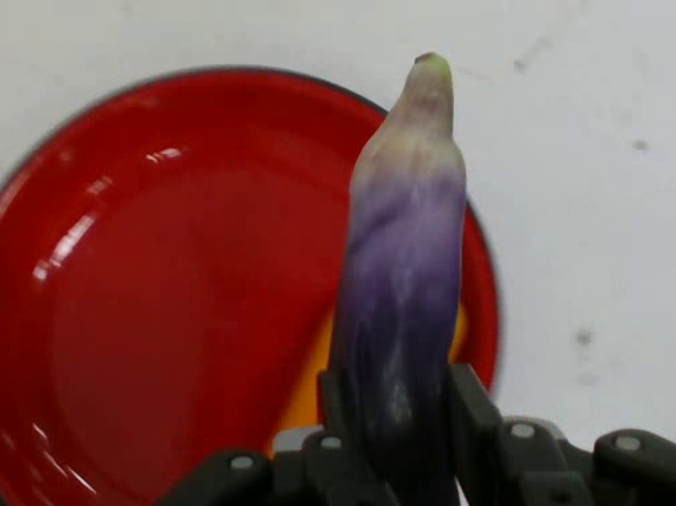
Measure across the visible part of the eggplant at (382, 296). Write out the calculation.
Physical size ≈ 2.7 cm
Endpoints: (339, 296), (460, 297)
Size in pixels = √((460 - 339)² + (297 - 296)²) = 121 px
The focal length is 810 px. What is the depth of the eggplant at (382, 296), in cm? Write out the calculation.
Depth = focal length × physical size / size in pixels = 810 × 2.7 / 121 = 18.1 cm
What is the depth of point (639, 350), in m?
0.38
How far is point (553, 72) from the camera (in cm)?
40.6
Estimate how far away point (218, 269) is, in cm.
39.0
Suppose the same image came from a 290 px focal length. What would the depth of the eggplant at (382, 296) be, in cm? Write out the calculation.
Depth = focal length × physical size / size in pixels = 290 × 2.7 / 121 = 6.5 cm
